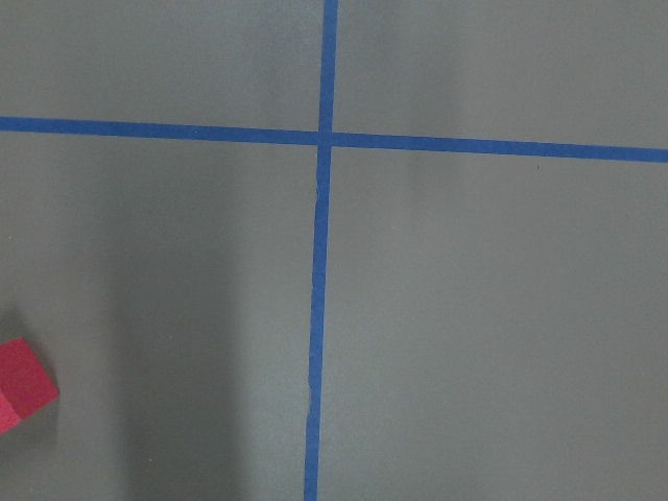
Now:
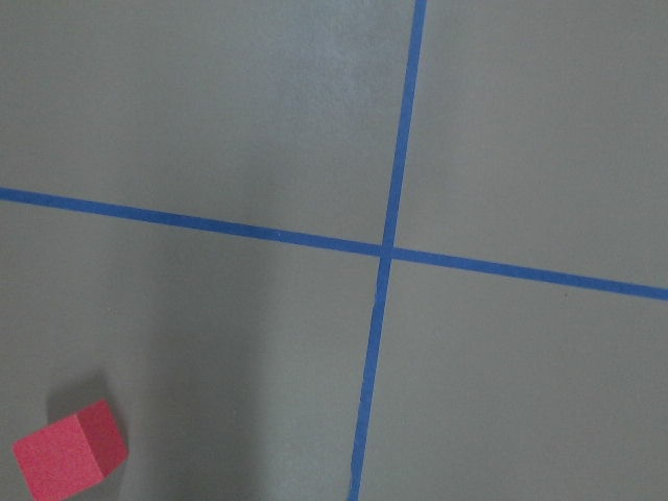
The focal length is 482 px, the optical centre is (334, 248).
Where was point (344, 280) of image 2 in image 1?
[278, 176]
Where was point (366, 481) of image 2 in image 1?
[328, 395]
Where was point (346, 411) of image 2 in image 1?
[296, 323]
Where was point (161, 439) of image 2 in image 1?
[93, 375]
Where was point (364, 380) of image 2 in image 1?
[314, 286]
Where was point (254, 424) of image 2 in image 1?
[195, 347]
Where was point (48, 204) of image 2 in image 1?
out of view
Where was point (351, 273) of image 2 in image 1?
[285, 168]
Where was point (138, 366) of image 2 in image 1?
[55, 298]
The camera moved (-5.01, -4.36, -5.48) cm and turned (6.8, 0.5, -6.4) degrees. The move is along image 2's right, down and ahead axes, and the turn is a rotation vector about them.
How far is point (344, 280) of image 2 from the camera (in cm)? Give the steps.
In image 1: (278, 176)
Lens distortion: small
Corrected for the turn = (278, 176) rotated by (-6.8, -0.5, 6.4) degrees = (280, 228)
Parallax in x = 280 - 344 = -64 px
Pixels from centre = 280 - 334 = -54 px
Depth = (focal length * move right - pixels from centre * move ahead) / parallax = (482 * (-5.01) - (-54) * (-5.48)) / (-64) = (-2414.82 - 295.92) / (-64) = -2710.74 / (-64) = 42.4 cm
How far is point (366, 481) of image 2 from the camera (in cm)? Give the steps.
In image 1: (328, 395)
Lens distortion: small
Corrected for the turn = (328, 395) rotated by (-6.8, -0.5, 6.4) degrees = (303, 458)
Parallax in x = 303 - 366 = -63 px
Pixels from centre = 303 - 334 = -31 px
Depth = (focal length * move right - pixels from centre * move ahead) / parallax = (482 * (-5.01) - (-31) * (-5.48)) / (-63) = (-2414.82 - 169.88) / (-63) = -2584.7 / (-63) = 41.0 cm
